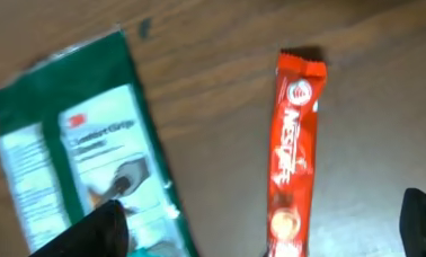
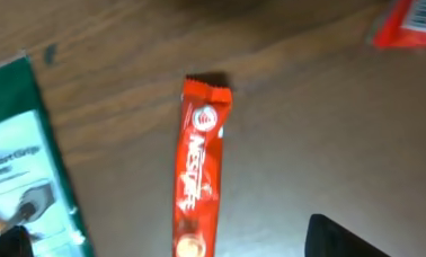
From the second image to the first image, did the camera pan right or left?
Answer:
Left
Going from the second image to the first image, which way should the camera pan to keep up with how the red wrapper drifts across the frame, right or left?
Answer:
Right
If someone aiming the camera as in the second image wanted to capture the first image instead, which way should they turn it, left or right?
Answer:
Left
